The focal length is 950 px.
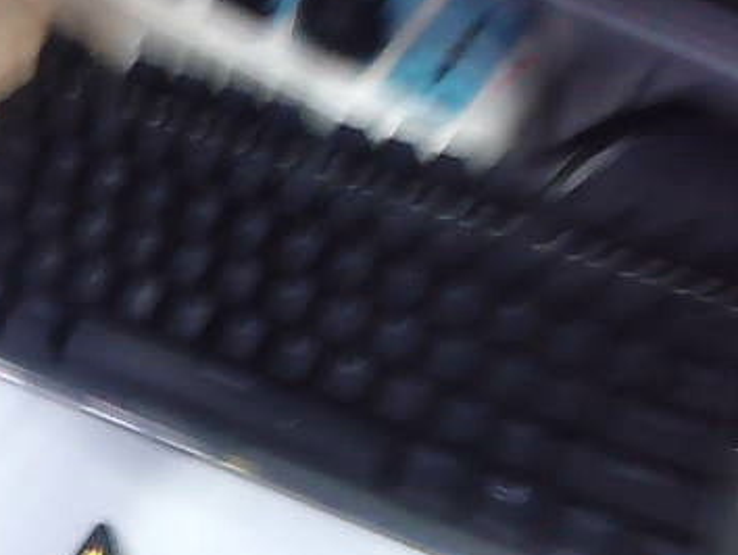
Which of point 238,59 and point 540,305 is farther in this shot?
point 238,59

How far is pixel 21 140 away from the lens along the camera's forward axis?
13.99 inches

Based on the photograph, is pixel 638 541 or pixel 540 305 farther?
pixel 540 305

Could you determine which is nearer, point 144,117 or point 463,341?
point 463,341

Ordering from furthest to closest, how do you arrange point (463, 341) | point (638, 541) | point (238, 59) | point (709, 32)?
1. point (238, 59)
2. point (463, 341)
3. point (638, 541)
4. point (709, 32)

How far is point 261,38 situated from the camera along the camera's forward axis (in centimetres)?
39.1

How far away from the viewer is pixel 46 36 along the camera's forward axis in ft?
1.226

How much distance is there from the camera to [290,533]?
0.323 m

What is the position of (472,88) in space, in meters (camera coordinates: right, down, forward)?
(0.040, -0.074, 0.378)

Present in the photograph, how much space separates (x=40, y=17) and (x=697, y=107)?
0.253 meters

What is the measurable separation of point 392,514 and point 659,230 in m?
0.132

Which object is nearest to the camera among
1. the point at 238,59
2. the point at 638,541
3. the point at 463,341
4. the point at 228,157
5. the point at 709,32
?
the point at 709,32

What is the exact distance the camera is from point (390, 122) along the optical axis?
37.0 centimetres

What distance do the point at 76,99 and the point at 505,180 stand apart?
0.550 feet

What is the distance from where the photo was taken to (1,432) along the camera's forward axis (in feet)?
1.096

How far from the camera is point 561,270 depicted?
0.327 meters

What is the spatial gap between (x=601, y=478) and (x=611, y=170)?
11.2 centimetres

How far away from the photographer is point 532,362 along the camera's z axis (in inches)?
12.36

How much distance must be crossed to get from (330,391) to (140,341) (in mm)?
67

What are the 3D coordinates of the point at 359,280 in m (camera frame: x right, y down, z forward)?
(-0.003, 0.001, 0.326)

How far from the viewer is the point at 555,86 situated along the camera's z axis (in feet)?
1.238

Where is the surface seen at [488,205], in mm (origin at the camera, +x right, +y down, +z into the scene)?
(42, -25, 338)

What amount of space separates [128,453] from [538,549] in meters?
0.144
